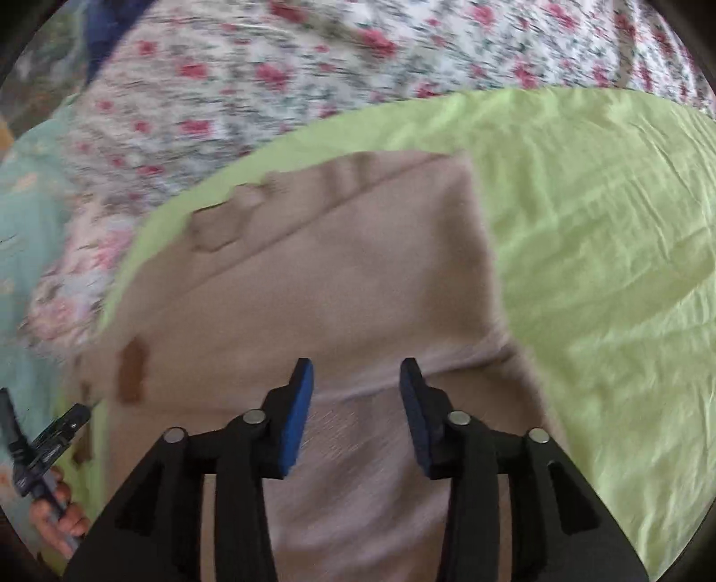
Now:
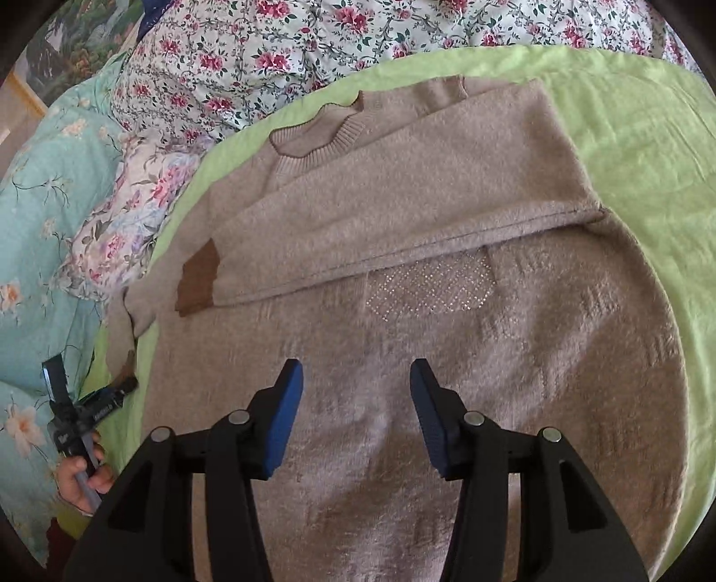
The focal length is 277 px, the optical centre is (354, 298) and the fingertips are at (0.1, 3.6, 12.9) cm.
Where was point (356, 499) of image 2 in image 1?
out of view
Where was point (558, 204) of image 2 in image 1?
[453, 344]
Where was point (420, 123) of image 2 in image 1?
[319, 222]
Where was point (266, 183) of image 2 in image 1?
[183, 279]
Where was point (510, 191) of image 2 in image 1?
[404, 322]
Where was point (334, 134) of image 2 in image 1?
[241, 228]
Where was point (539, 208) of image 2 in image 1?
[432, 348]
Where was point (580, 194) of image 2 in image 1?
[480, 332]
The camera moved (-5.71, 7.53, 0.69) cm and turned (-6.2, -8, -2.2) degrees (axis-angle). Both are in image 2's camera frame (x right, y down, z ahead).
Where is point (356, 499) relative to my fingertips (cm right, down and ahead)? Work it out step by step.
In image 1: out of view, so can't triangulate
Depth by eye: about 12.2 cm
Right of the camera: about 0.1 cm
Down from the camera: about 11.0 cm
Offset = (right, down, depth) - fingertips = (0.1, 11.0, 12.2) - (0.1, 3.6, 12.9) = (0.0, 7.4, -0.7) cm
If I closed now, would that point be between the fingertips? no
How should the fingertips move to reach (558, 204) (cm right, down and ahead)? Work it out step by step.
In image 1: (453, 344)
Lens distortion: too large to triangulate
Depth by eye: about 13.2 cm
Right of the camera: about 12.9 cm
Down from the camera: about -5.9 cm
Offset = (right, down, depth) - fingertips = (12.9, -5.9, 13.2) - (0.1, 3.6, 12.9) = (12.8, -9.5, 0.3) cm
If I closed now, would that point be between the fingertips? no
